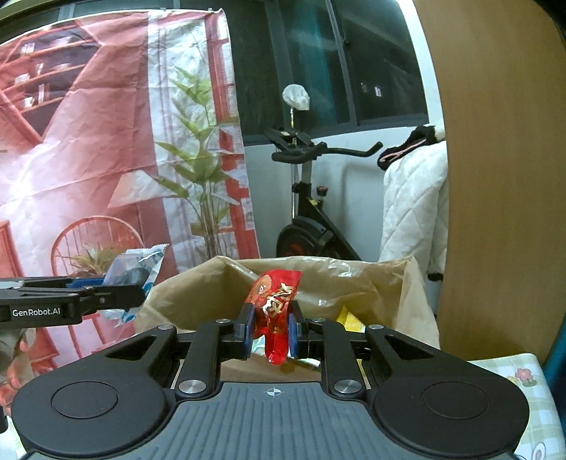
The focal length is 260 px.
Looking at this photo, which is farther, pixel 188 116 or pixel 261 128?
pixel 261 128

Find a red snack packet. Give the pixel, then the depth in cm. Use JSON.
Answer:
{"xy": [276, 304], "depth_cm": 12.7}

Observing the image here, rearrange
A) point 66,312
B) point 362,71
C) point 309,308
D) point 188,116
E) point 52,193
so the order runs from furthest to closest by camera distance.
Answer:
point 362,71 → point 188,116 → point 52,193 → point 309,308 → point 66,312

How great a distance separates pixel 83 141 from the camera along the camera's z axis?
72.6 centimetres

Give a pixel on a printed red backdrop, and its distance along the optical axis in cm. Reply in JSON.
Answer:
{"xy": [88, 142], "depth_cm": 74.2}

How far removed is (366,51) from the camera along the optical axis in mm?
1117

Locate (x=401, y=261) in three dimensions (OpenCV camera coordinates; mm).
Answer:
(163, 20, 305)

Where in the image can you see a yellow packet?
[348, 320]

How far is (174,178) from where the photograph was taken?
0.98 meters

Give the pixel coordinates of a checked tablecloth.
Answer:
[520,386]

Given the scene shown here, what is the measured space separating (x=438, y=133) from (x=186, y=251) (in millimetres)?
1021

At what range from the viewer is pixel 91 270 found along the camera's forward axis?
0.83m

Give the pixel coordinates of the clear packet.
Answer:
(138, 269)

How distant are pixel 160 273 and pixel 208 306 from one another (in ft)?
2.41

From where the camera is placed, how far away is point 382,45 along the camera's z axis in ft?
3.34

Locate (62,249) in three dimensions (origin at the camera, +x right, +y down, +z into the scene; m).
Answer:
(-0.788, 0.013, 0.750)

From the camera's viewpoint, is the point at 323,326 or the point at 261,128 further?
the point at 261,128

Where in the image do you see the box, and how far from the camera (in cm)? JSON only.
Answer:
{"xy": [354, 280], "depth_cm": 32.7}

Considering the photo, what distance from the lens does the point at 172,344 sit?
8.2 centimetres

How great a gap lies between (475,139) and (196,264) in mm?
1060

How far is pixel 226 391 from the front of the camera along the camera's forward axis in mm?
56

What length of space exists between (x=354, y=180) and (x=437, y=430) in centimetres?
143.0

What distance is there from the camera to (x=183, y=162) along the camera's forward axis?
982 mm
